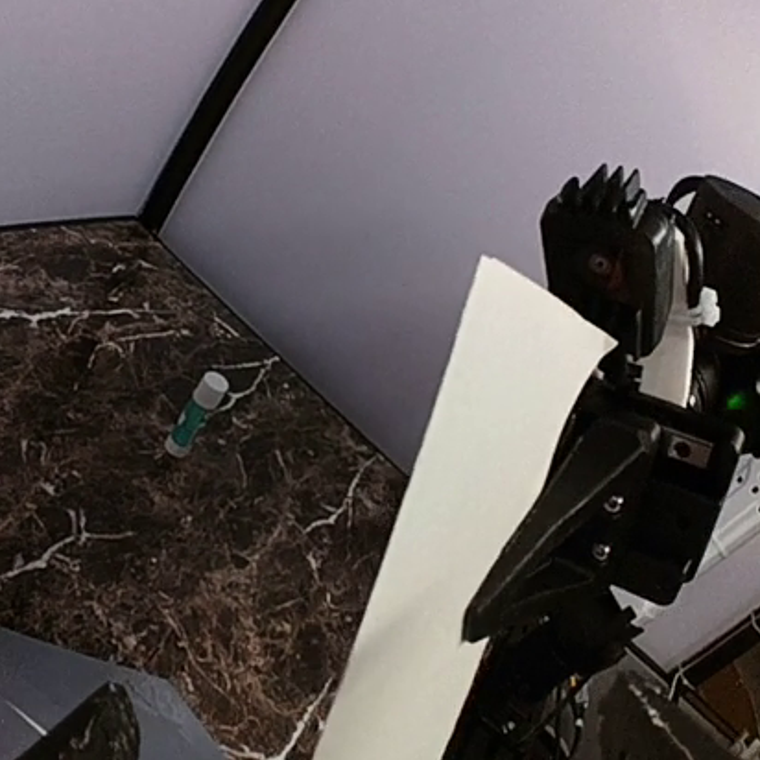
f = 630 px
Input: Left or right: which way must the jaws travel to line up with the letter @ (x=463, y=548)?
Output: right
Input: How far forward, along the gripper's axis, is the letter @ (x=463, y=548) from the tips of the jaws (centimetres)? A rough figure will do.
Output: around 6 cm
